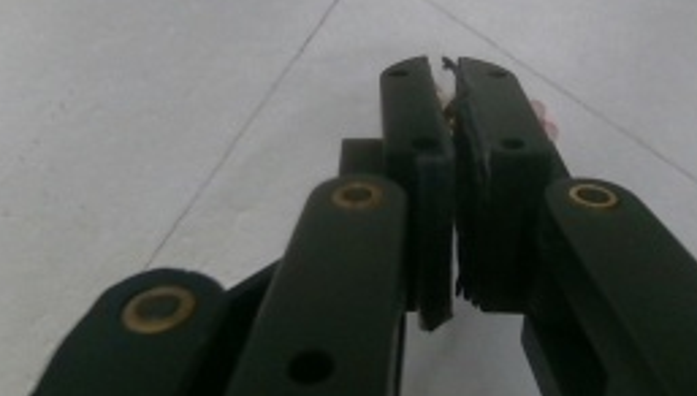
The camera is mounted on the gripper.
Operator: the camera and point (x=218, y=202) less than 70 millimetres apart?
Robot: no
Operator: the camera and point (x=579, y=80) less than 200 millimetres apart?
Robot: yes
Operator: the camera and point (x=4, y=123) less than 60 millimetres apart?
Robot: no
